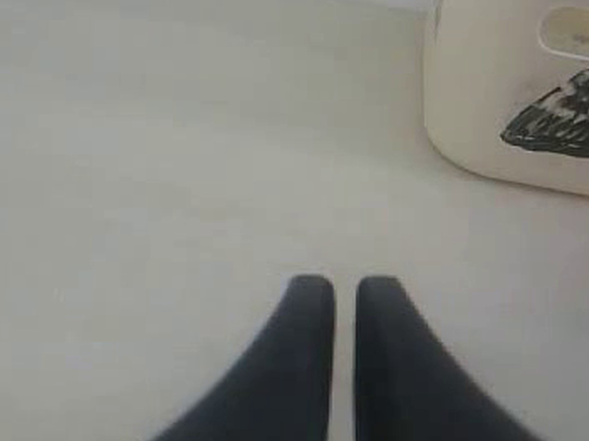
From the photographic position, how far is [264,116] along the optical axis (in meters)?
0.510

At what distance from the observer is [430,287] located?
0.404 meters

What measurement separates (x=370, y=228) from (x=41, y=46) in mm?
260

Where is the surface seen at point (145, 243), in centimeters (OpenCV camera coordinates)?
(-7.1, 1.1, 40.5)

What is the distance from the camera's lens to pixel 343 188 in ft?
1.509

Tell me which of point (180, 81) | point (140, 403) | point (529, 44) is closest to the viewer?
point (140, 403)

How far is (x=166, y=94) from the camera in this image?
51.6cm

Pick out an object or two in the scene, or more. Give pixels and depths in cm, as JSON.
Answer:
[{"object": "triangle bin", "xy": [579, 31], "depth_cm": 44.4}]

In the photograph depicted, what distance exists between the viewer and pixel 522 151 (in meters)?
0.461

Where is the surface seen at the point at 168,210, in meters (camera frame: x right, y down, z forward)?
(-0.064, -0.006, 0.426)

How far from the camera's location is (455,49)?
0.446 m

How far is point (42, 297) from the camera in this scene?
1.219ft

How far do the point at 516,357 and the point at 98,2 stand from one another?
404 mm

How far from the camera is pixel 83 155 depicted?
455 mm

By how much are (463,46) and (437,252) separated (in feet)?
0.374

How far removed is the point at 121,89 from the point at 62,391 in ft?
0.763

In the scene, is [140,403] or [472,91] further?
[472,91]
